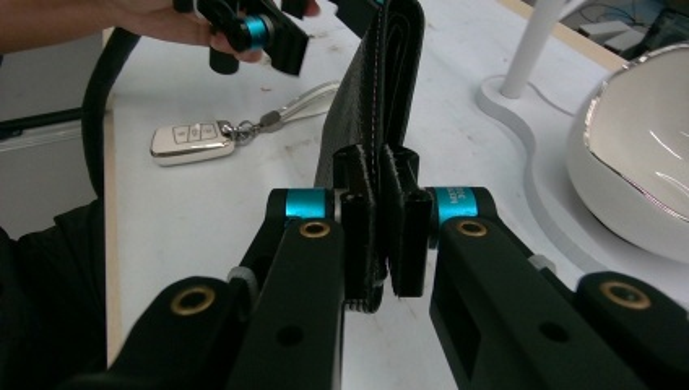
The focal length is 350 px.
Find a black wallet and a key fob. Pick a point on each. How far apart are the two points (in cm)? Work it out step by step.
Black wallet: at (364, 127), depth: about 11.1 cm
Key fob: at (186, 143), depth: about 28.9 cm
Offset across the image: about 13.8 cm
Depth offset = 28.9 - 11.1 = 17.8 cm
Distance = sqrt(offset across the image^2 + depth offset^2) = sqrt(13.8^2 + 17.8^2) = 22.5 cm
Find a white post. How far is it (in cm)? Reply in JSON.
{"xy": [543, 20], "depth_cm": 27.8}
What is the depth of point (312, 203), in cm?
9.4
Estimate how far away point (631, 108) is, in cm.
23.3
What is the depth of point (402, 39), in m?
0.118
